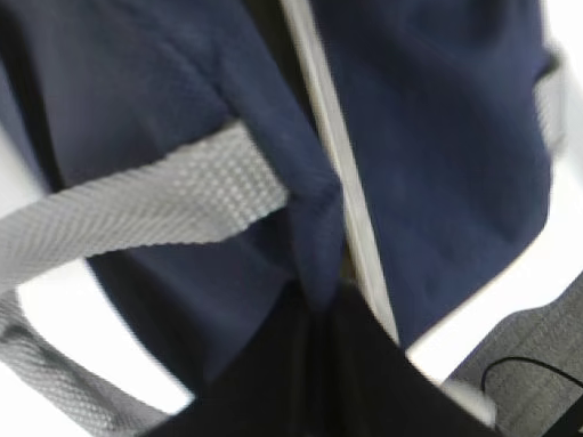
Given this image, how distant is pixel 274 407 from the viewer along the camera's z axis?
71 millimetres

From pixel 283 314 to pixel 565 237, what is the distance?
395 millimetres

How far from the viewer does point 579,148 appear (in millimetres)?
433

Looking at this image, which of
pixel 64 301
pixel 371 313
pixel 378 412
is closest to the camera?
pixel 378 412

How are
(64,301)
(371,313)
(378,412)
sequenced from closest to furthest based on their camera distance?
1. (378,412)
2. (371,313)
3. (64,301)

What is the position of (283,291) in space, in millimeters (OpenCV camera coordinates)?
(-2, 14, 110)

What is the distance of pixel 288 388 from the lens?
7.7cm

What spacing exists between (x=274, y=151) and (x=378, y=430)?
0.06 m

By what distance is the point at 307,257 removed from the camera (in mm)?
109

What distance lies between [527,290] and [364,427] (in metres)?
0.39

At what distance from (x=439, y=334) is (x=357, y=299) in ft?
1.03

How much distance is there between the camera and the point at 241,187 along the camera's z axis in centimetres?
10.5

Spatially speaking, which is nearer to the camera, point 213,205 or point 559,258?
point 213,205

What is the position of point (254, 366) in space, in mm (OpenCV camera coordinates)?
(-5, 22, 83)

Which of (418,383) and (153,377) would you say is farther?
(153,377)

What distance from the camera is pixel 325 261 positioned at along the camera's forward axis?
0.11m

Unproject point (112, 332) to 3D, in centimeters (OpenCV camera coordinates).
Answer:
(-10.3, 6.6, 33.1)

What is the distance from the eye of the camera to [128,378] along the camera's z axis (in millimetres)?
334

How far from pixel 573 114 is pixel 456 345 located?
0.20 m

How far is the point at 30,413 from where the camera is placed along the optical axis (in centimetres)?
31.8

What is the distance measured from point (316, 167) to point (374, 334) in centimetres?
3.3

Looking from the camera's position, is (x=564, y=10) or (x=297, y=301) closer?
(x=297, y=301)

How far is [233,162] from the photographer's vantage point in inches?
4.07
